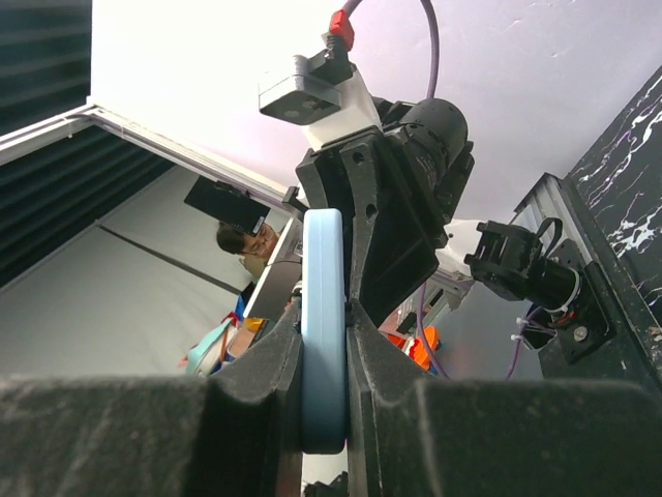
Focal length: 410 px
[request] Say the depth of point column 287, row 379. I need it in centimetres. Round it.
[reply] 8 cm.
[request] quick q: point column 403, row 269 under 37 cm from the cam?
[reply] Yes.
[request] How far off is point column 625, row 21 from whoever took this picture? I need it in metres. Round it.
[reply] 0.60 m.
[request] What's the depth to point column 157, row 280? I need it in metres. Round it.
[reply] 3.25 m.
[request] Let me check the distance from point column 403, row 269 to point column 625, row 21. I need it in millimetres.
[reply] 630 mm.
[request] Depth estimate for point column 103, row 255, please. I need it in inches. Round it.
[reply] 127 in.
